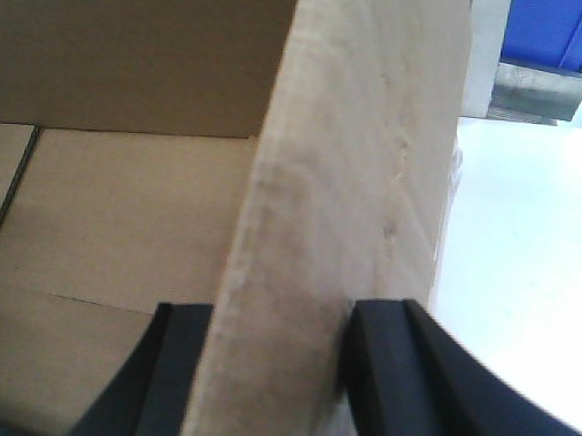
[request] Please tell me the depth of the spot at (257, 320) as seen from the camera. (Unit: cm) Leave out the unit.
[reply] 8.1
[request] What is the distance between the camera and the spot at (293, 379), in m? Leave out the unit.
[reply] 0.089
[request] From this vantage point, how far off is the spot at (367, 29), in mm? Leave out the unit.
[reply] 110
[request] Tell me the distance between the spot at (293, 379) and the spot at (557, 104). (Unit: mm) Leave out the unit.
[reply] 855
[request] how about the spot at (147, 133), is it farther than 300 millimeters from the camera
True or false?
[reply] true
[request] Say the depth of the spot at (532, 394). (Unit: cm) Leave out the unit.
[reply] 49.0
